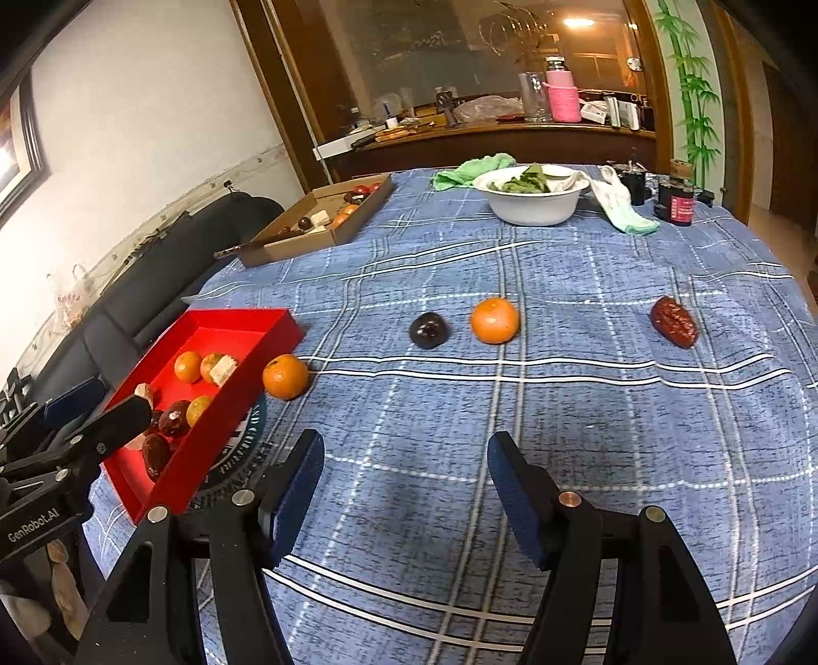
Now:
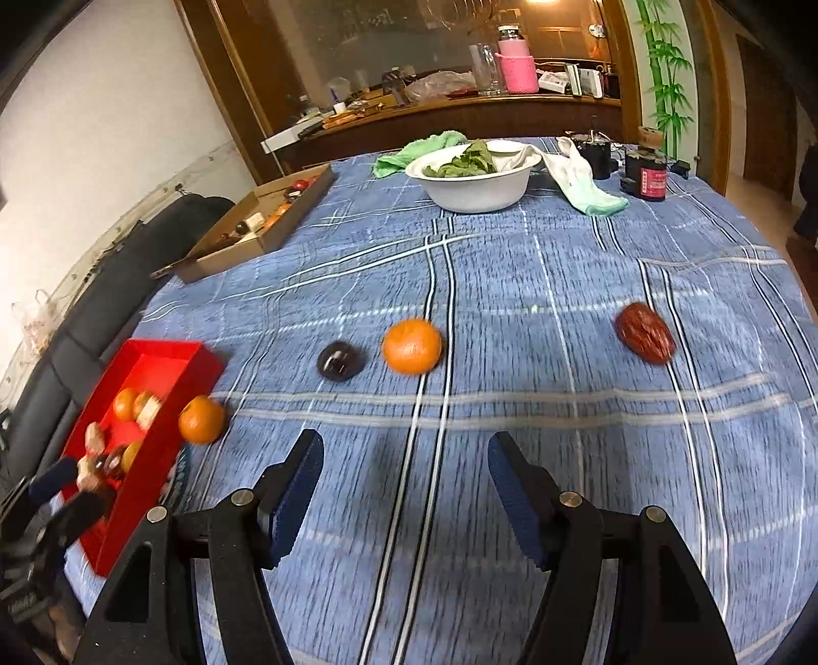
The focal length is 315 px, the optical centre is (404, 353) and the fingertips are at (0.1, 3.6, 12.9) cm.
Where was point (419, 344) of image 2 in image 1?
[505, 318]
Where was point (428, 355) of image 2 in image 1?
[510, 328]
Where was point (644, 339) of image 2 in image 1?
[674, 326]
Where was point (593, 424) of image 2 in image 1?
[638, 385]
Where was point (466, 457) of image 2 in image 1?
[543, 404]
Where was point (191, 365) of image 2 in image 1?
[274, 328]
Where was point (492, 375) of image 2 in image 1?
[560, 346]
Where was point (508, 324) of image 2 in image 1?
[568, 311]
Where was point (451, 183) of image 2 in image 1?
[514, 198]
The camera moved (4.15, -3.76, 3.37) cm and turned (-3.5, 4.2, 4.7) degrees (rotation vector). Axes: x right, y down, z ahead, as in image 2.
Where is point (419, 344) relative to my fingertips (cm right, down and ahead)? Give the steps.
Match in image 1: (505, 318)
Lens distortion: too large to triangulate
Estimated depth ≈ 17.3 cm
Right of the camera = (x − centre x) × depth / focal length = (419 − 404) × 17.3 / 315 = 0.8 cm
Down from the camera = (y − centre y) × depth / focal length = (344 − 353) × 17.3 / 315 = -0.5 cm
Offset = (right, down, depth) − fingertips = (0.8, -0.5, 17.3) − (0.1, 3.6, 12.9) = (0.7, -4.1, 4.4) cm
Between the fingers? no
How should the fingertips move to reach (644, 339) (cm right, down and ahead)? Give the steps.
Match in image 1: (674, 326)
Lens distortion: too large to triangulate
Estimated depth ≈ 13.9 cm
Right of the camera ≈ 13.6 cm
Down from the camera ≈ -0.8 cm
Offset = (right, down, depth) − fingertips = (13.6, -0.8, 13.9) − (0.1, 3.6, 12.9) = (13.5, -4.4, 1.0) cm
Between the fingers? no
